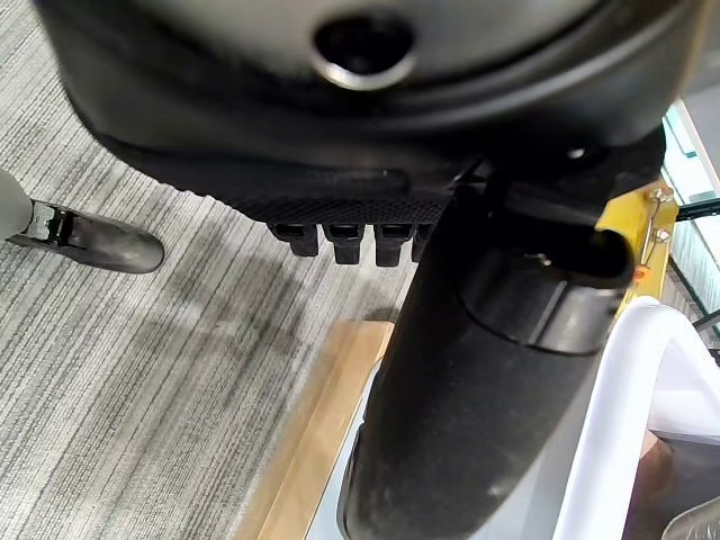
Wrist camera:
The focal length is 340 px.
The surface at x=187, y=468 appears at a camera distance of 486mm.
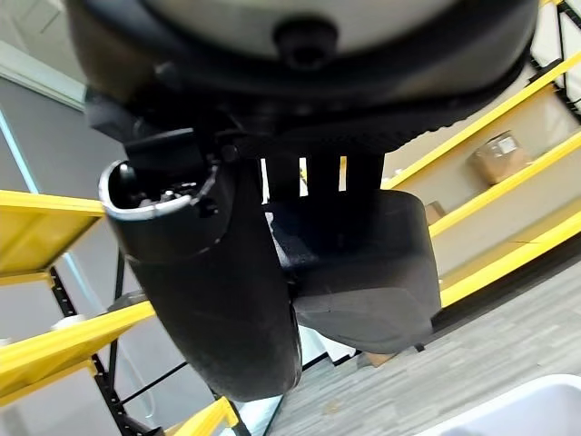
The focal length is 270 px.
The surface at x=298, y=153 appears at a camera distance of 66mm.
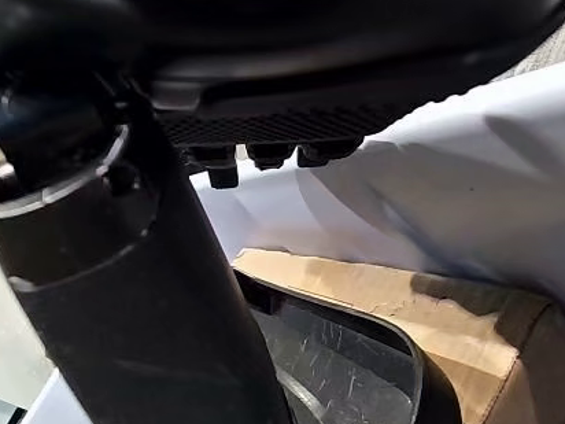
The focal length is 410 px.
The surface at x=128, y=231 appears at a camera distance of 52mm.
